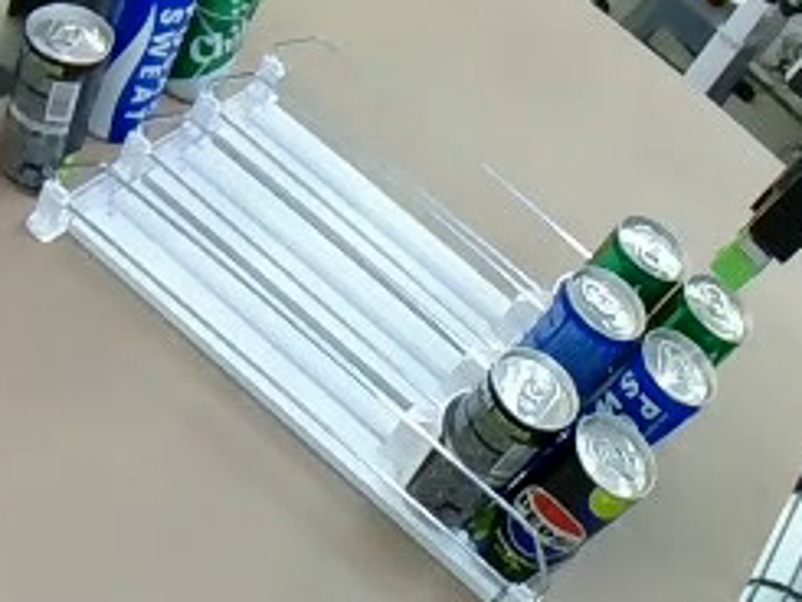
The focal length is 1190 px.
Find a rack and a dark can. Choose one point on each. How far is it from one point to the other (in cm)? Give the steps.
Rack: pixel (345, 296), depth ≈ 76.7 cm
Dark can: pixel (518, 410), depth ≈ 60.2 cm
Offset in the image plane ≈ 11.4 cm
Depth offset = 76.7 − 60.2 = 16.5 cm
Total distance = √(offset in the image plane² + depth offset²) = √(11.4² + 16.5²) = 20.1 cm
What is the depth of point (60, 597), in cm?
59.5
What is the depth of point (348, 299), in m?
0.77
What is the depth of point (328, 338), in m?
0.74
